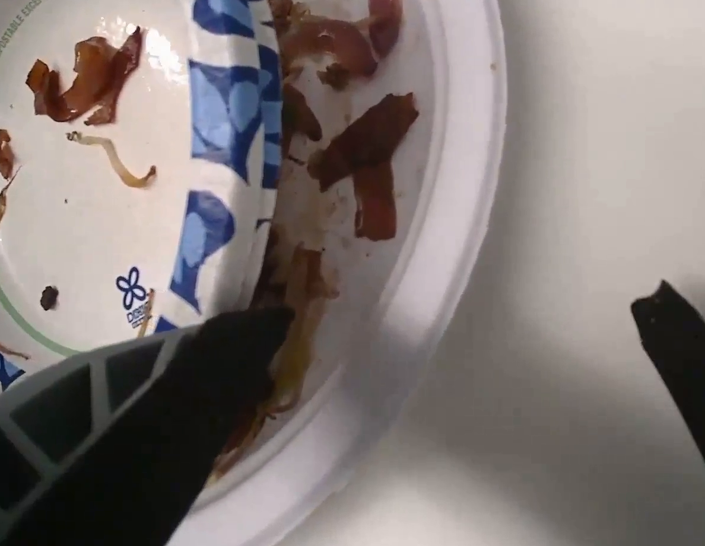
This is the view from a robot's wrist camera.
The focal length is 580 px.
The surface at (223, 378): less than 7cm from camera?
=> No
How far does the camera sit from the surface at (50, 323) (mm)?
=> 196mm
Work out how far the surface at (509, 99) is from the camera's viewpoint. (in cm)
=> 16cm
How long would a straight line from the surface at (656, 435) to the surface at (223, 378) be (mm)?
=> 92mm
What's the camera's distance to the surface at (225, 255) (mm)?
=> 103mm
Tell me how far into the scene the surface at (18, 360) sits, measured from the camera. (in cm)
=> 19cm
